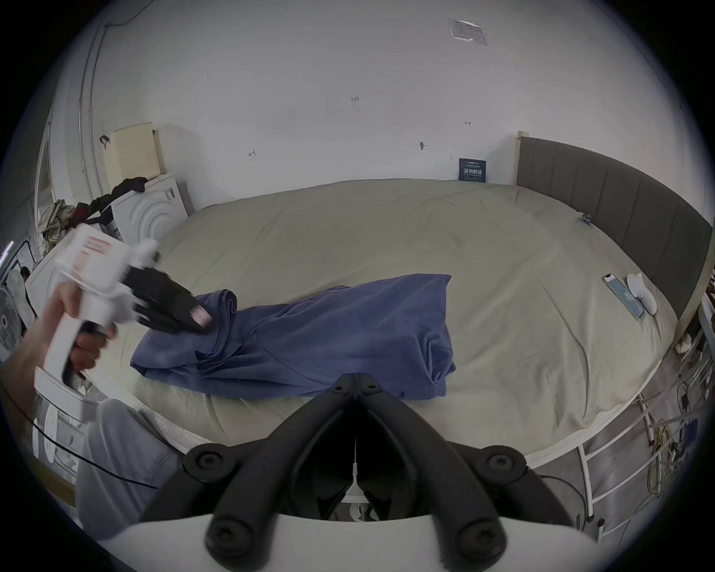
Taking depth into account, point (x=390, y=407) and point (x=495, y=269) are 0.356 m apart.
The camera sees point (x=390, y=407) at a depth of 0.075 m.
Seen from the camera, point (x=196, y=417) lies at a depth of 0.167 m.
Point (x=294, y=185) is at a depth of 1.139 m.
